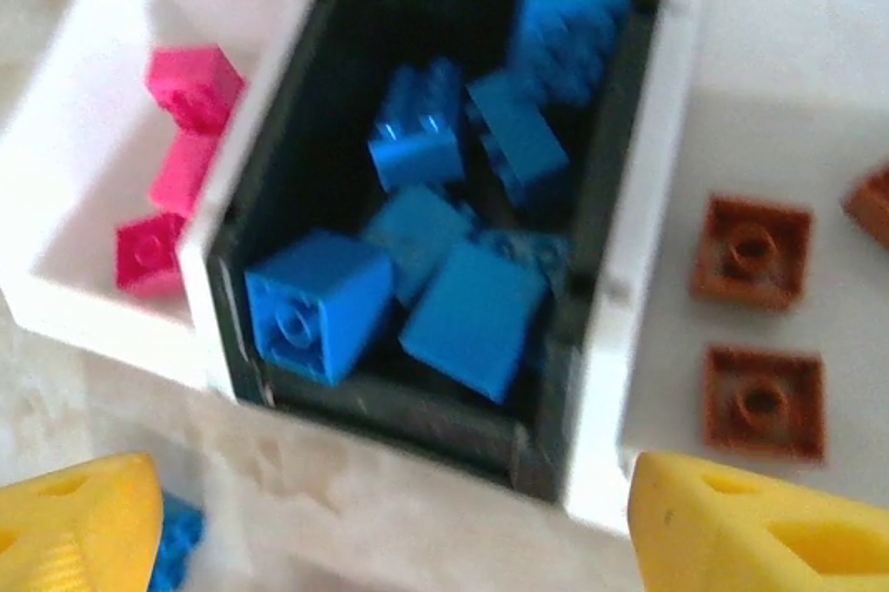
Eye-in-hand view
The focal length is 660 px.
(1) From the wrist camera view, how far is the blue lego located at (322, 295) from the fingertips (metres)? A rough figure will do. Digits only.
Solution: 0.11
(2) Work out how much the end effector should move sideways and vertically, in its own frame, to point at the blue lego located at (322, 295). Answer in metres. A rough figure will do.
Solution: left: 0.02, down: 0.03
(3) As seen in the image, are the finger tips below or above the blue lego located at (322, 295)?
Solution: below
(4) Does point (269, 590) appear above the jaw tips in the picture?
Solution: nope
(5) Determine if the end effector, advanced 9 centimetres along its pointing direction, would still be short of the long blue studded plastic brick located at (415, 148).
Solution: yep
